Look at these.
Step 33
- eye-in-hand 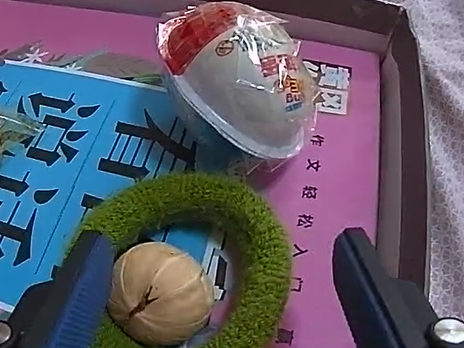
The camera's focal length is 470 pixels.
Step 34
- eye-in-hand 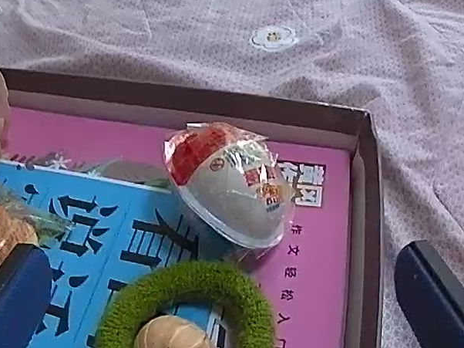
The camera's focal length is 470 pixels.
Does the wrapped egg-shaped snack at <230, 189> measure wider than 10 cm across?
No.
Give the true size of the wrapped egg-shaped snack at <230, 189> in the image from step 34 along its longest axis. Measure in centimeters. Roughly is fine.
7 cm.
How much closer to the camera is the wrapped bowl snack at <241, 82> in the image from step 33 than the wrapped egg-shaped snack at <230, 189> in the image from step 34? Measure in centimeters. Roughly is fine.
5 cm.
